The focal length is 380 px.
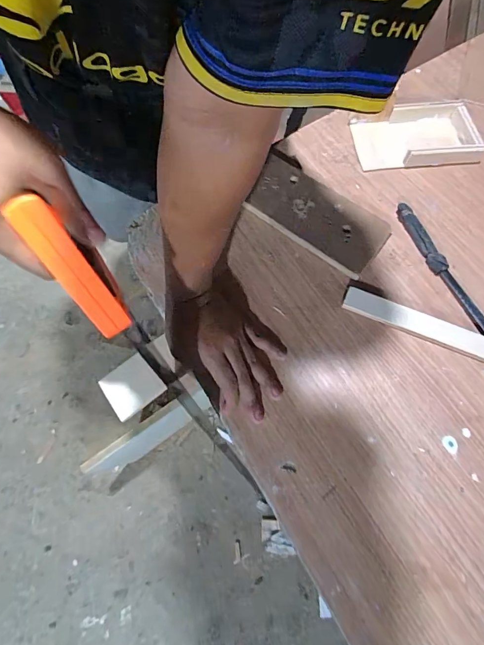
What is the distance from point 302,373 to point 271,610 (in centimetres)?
86.1

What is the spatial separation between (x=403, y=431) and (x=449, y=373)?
0.092m

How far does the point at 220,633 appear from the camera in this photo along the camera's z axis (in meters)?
1.060

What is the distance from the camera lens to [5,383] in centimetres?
123.7

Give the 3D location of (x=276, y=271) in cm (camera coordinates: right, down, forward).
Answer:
(4.9, -7.5, 51.3)

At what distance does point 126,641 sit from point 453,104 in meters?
1.354

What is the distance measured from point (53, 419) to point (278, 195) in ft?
3.329

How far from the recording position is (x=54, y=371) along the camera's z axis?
123.9 cm

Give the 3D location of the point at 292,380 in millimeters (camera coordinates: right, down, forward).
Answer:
(63, 62, 473)

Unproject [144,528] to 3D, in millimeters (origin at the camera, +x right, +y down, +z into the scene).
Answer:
(-251, 516, 1124)

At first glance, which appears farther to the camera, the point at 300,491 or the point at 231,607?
the point at 231,607

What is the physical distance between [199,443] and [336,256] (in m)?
0.834

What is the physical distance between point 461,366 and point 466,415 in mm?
56

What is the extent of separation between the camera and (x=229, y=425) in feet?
1.530

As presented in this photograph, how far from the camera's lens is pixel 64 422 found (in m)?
1.202

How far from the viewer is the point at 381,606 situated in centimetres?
41.9

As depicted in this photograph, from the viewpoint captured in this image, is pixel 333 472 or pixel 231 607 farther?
pixel 231 607

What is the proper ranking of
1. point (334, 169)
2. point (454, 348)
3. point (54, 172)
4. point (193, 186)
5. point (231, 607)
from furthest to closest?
point (231, 607), point (334, 169), point (454, 348), point (193, 186), point (54, 172)

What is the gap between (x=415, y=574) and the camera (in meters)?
0.425

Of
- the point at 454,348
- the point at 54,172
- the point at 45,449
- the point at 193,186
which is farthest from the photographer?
the point at 45,449

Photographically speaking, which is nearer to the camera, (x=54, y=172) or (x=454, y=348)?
(x=54, y=172)

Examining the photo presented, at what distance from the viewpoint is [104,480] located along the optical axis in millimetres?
1150

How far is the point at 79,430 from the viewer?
3.913ft
